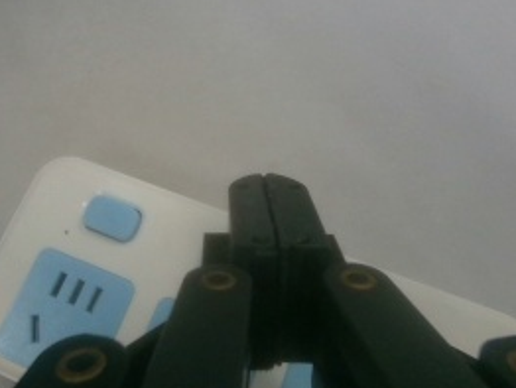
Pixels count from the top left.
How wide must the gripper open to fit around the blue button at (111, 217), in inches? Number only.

0.5

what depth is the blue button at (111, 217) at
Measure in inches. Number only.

5.4

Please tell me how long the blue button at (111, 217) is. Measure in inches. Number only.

0.7

